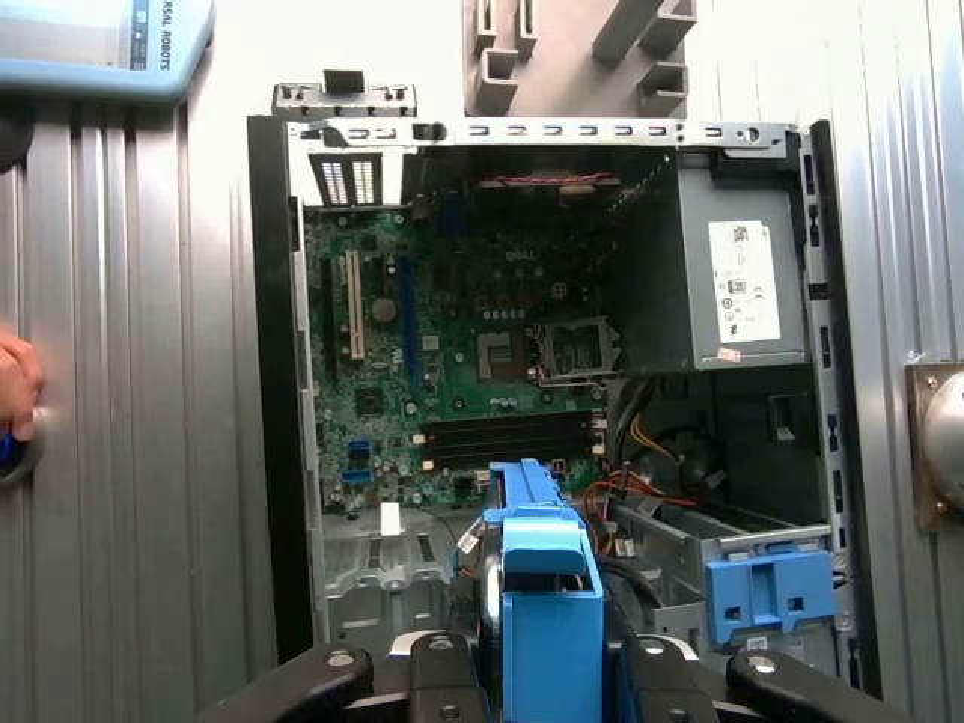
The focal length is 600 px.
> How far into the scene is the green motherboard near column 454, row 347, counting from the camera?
approx. 49.0 centimetres
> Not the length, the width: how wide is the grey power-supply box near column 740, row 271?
approx. 12.8 centimetres
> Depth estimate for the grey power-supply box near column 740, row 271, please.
approx. 38.0 centimetres
